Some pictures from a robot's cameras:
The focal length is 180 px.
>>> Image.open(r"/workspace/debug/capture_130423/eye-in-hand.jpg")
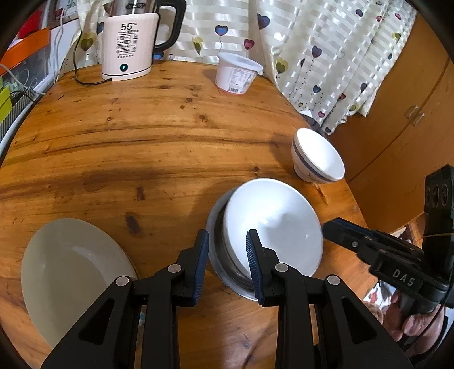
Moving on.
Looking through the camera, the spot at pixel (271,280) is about 7 cm away.
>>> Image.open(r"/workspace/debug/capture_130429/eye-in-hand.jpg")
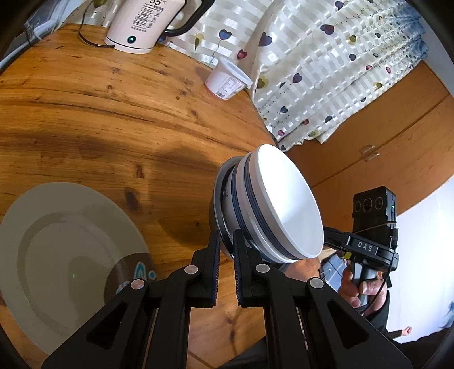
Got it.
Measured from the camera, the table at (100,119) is 17 cm away.
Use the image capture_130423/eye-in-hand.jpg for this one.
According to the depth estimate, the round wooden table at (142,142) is 23 cm from the camera.
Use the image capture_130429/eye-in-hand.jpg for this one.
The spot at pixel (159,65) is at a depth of 32 cm.
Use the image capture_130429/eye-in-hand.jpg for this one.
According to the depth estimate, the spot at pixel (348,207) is 85 cm from the camera.
